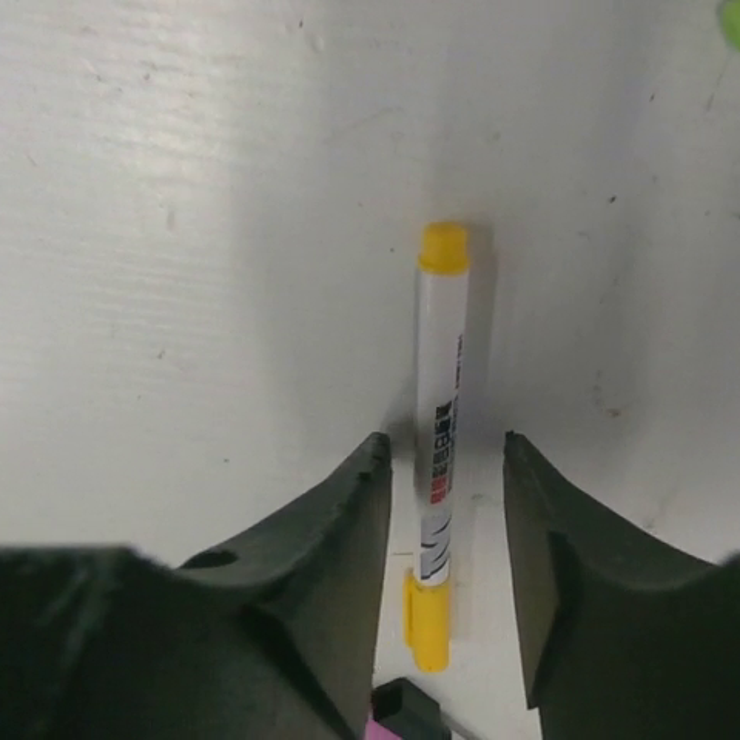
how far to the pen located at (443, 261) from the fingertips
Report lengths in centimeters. 5.1
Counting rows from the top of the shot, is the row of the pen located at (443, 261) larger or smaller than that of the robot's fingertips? smaller
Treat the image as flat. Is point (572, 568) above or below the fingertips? below
